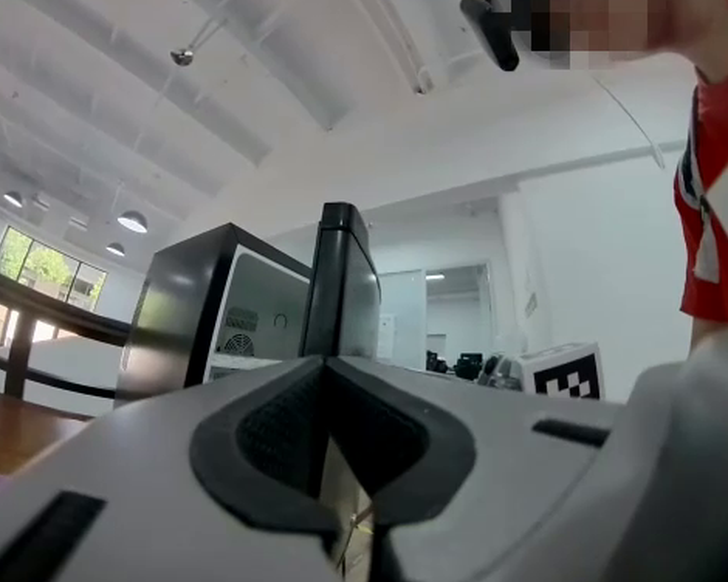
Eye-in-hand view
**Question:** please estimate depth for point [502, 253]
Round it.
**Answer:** 3.0 meters

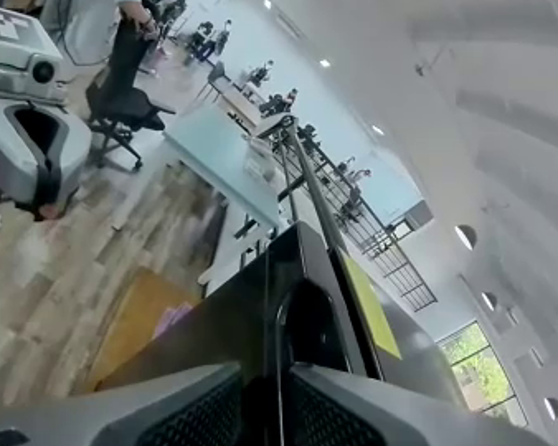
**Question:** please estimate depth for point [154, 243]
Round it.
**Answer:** 1.6 meters

